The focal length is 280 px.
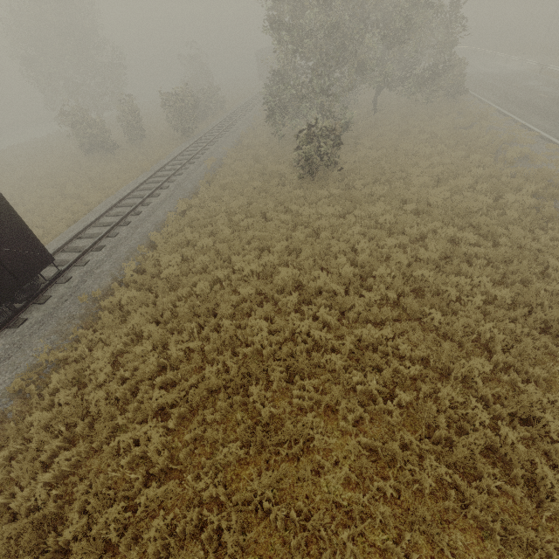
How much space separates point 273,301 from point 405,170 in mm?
11049

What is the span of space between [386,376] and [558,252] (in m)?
7.10

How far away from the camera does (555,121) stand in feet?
56.6

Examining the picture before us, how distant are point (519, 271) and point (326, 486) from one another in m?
8.26

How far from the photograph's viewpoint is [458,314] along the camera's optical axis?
25.0 feet

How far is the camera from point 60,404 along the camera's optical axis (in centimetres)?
737

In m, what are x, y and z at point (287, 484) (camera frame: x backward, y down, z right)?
(-5.38, 3.94, 0.16)

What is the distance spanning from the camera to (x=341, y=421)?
20.2ft

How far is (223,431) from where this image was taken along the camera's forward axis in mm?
6316

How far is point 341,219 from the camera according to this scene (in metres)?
12.1

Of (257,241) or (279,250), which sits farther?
(257,241)

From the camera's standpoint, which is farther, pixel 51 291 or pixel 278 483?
pixel 51 291

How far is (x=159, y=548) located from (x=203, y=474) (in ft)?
4.08

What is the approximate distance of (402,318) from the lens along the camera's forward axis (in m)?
8.02

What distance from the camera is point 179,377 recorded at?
737cm

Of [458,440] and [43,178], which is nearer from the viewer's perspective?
[458,440]

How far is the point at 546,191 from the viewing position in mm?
11805

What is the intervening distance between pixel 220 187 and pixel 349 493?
15.3m

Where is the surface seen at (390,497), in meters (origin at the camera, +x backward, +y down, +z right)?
(-5.04, 3.93, 2.01)

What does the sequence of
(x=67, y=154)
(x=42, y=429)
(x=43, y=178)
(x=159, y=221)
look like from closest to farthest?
(x=42, y=429) < (x=159, y=221) < (x=43, y=178) < (x=67, y=154)

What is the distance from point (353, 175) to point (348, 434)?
43.1 feet

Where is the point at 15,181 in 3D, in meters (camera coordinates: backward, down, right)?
(-23.23, -8.17, -21.96)

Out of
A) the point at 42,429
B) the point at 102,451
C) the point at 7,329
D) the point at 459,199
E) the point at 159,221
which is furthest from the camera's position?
the point at 159,221
